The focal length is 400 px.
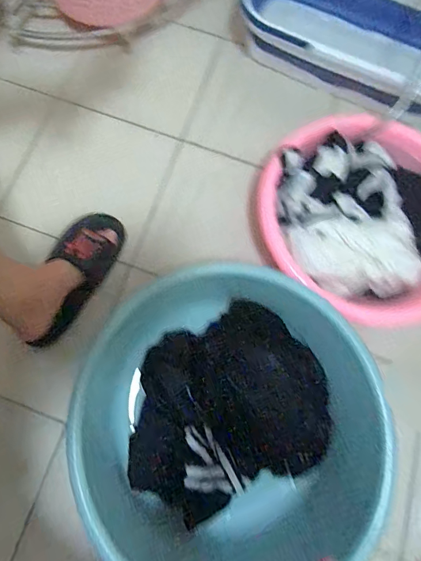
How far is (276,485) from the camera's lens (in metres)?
0.76

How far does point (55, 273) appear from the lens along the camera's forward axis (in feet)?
2.20

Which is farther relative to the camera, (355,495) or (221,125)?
(221,125)

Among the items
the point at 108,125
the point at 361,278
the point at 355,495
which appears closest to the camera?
the point at 355,495

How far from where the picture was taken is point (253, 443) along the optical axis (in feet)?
2.56

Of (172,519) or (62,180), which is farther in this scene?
(62,180)

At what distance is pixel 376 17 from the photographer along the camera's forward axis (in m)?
0.82

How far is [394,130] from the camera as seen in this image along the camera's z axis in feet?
2.40

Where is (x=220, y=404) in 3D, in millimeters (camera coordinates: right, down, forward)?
(14, 216, 798)

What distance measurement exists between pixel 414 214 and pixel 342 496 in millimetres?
489

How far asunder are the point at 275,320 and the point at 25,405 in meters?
0.48

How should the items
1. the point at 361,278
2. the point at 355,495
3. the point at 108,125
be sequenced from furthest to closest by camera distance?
the point at 108,125
the point at 361,278
the point at 355,495

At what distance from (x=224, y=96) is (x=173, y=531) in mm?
836

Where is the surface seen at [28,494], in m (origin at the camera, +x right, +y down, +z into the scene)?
(-0.310, 0.350, 0.728)

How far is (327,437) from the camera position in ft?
2.48

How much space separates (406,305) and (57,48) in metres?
0.91

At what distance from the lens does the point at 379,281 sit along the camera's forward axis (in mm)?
749

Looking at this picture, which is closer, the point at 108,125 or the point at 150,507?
the point at 150,507

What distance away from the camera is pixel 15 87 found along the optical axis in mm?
848

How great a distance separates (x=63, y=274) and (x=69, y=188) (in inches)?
9.01

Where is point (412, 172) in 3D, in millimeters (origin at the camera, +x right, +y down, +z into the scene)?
(382, -213, 783)

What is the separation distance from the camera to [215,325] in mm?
793

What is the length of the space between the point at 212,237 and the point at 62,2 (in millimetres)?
587
